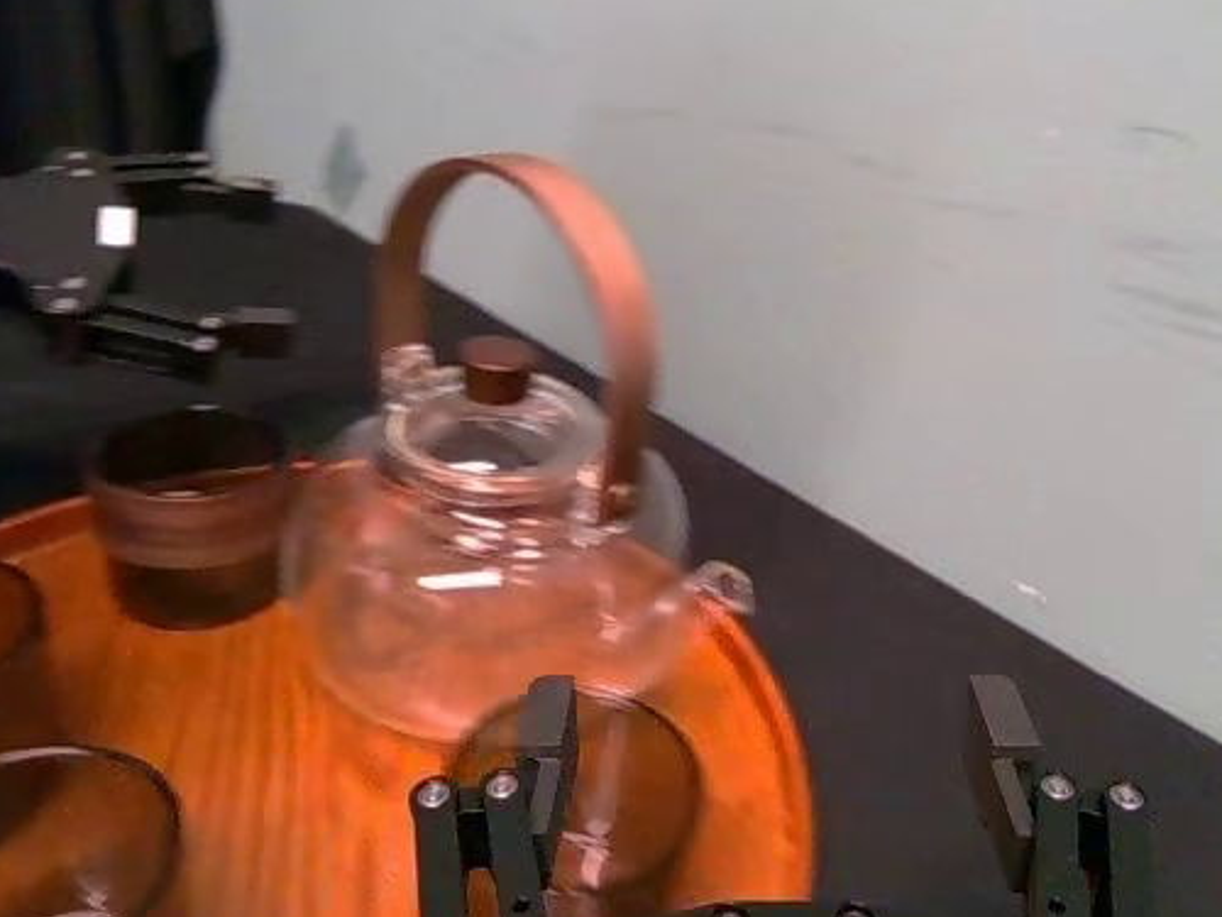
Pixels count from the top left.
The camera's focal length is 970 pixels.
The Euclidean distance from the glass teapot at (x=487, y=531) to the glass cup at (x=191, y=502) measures 0.11 m.
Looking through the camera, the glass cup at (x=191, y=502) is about 0.33 m away.
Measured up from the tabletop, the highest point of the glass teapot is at 0.18 m.
